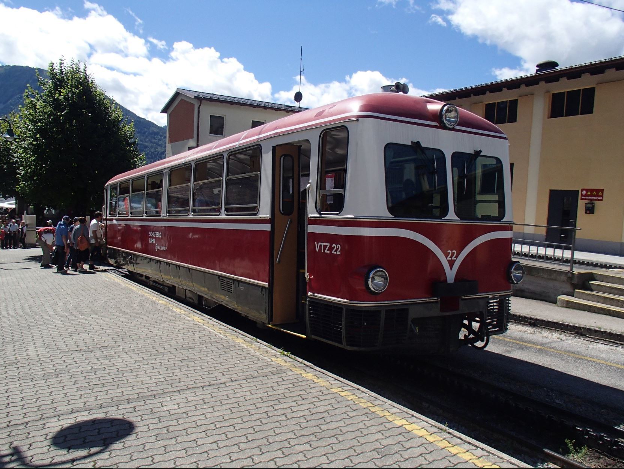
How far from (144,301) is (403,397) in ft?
21.1

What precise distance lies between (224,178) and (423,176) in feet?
11.2

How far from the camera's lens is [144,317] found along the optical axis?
27.1 feet

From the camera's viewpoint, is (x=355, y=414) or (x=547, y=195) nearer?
(x=355, y=414)

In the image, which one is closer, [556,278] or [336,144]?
[336,144]

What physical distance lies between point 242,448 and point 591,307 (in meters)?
8.88

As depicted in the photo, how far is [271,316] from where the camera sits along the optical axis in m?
6.22

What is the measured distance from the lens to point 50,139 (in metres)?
18.9

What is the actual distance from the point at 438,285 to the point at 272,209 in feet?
7.63

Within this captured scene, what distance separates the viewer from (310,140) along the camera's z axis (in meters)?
5.61

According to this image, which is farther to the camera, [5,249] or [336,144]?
[5,249]

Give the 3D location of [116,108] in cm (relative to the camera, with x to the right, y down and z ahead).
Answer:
(-889, -574, 2148)

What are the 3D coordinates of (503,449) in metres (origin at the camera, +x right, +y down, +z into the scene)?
(1.68, 1.88, 4.13)

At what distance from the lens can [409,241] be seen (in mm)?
5117

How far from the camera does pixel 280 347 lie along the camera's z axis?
266 inches

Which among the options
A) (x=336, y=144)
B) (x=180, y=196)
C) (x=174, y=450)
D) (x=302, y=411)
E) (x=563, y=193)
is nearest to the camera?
(x=174, y=450)

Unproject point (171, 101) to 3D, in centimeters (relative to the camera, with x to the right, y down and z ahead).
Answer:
(-1076, -1017, 3622)

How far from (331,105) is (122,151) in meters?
17.2

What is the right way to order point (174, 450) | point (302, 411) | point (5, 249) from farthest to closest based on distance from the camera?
point (5, 249), point (302, 411), point (174, 450)

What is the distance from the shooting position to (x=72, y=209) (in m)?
21.8

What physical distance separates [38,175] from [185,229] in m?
13.5

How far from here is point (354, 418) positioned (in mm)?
4074

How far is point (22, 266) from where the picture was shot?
57.7 ft
